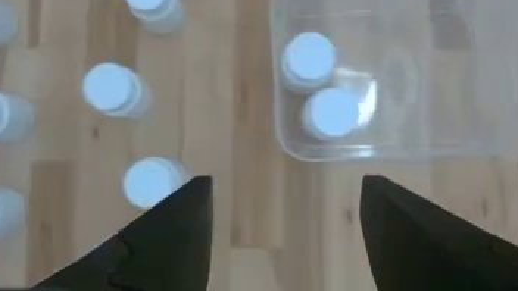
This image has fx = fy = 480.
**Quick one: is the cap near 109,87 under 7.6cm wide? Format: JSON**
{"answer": true}

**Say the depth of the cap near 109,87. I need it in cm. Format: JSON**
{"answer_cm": 35.5}

